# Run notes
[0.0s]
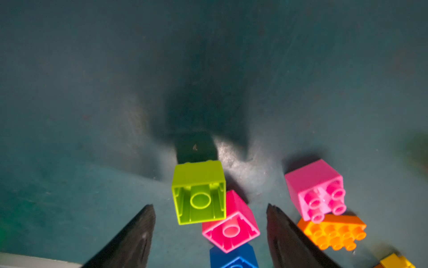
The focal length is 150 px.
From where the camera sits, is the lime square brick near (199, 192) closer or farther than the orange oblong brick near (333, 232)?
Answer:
closer
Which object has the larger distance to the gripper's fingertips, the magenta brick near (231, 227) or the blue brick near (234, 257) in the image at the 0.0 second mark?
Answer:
the blue brick
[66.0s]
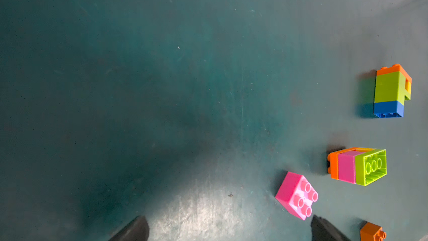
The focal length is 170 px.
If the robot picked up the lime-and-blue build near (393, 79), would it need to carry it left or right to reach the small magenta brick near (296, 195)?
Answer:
left
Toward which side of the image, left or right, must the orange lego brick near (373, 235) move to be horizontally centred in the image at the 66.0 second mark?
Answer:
left
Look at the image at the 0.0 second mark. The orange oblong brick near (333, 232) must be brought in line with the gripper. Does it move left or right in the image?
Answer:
left
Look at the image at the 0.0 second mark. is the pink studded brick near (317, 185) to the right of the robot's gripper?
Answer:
yes
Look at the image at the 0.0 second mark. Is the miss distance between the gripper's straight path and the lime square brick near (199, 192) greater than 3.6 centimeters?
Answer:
no
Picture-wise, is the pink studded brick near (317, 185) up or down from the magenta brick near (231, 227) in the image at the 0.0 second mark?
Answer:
up
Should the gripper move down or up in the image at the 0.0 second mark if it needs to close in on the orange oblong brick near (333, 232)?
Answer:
down
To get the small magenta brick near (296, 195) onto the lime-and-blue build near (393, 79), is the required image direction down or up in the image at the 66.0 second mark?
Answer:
up
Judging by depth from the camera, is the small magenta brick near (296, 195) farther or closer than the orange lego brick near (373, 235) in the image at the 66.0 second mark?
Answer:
closer
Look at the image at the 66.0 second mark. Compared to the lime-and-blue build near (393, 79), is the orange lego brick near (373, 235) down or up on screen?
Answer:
down
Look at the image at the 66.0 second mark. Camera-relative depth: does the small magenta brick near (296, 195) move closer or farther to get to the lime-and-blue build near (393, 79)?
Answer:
farther
